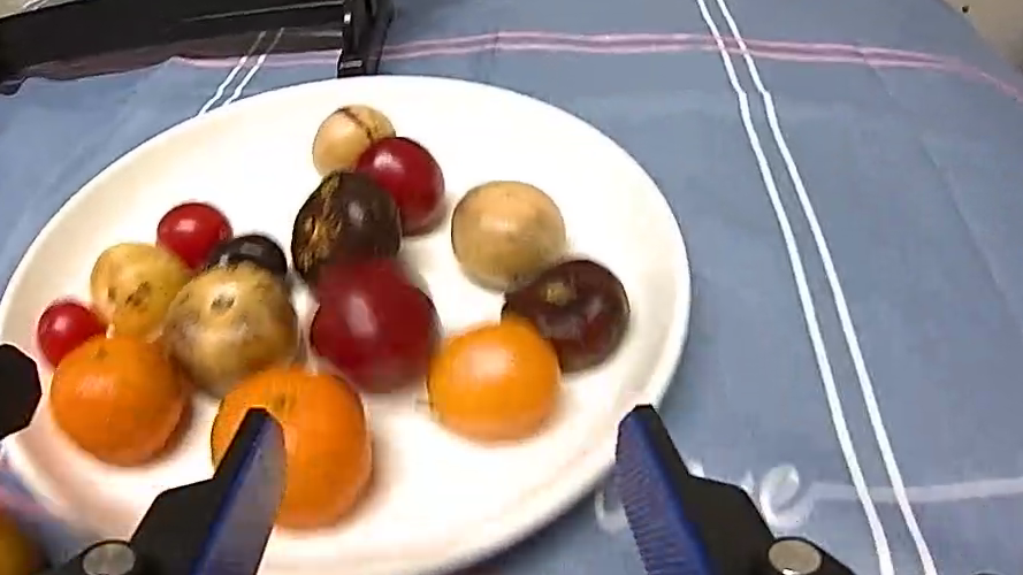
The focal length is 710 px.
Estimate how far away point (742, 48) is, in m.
0.38
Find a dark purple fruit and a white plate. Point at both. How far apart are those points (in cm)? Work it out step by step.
Dark purple fruit: at (577, 304), depth ~ 22.1 cm
White plate: at (449, 500), depth ~ 19.6 cm
Offset in the image plane ~ 6.8 cm
Depth offset = 22.1 - 19.6 = 2.5 cm
Distance = sqrt(offset in the image plane**2 + depth offset**2) = sqrt(6.8**2 + 2.5**2) = 7.2 cm
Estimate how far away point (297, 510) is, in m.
0.17
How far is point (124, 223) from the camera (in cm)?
29.5
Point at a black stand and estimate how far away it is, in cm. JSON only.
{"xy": [346, 13], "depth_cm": 38.7}
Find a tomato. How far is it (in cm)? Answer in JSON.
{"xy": [192, 231], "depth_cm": 26.4}
